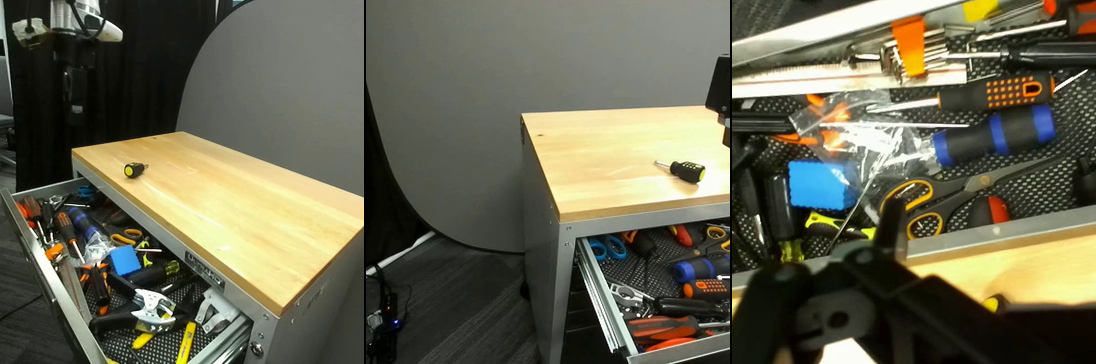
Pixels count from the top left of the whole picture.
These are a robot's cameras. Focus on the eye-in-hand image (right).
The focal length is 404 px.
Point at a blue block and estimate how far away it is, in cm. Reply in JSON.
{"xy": [821, 183], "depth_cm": 39.1}
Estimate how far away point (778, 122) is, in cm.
38.4
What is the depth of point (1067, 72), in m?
0.371
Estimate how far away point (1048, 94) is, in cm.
35.5
